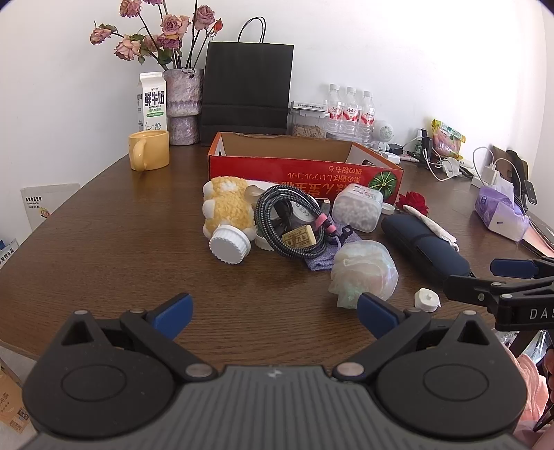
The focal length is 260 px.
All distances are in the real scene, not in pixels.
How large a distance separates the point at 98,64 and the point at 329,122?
86.5 centimetres

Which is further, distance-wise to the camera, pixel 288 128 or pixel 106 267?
pixel 288 128

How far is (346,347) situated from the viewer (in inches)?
7.30

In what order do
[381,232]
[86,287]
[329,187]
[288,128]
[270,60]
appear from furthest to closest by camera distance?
[288,128] → [270,60] → [329,187] → [381,232] → [86,287]

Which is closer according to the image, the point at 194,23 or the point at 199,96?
the point at 194,23

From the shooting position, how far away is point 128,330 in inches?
2.95

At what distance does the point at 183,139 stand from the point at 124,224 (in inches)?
19.60

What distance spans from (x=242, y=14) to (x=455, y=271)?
2.948ft

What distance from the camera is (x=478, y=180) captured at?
2.375 ft

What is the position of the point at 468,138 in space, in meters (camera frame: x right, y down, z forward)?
(0.901, -0.433, 0.901)

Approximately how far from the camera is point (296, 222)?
0.304m

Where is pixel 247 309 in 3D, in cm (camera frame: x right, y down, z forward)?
(-2.4, 6.7, 21.4)

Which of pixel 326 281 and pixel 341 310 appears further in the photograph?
pixel 326 281

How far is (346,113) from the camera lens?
0.784 meters

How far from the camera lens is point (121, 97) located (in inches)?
27.54

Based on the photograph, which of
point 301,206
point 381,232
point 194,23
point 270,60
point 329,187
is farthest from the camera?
point 270,60

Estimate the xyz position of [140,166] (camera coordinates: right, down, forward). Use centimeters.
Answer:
(-27.4, -13.1, 45.9)

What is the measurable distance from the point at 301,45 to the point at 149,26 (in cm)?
52.8

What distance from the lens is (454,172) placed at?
757mm

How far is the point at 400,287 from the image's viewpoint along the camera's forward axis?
0.251 metres

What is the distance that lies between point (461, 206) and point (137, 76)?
105.4cm

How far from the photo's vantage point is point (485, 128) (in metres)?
0.874

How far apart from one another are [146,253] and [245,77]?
60.9cm
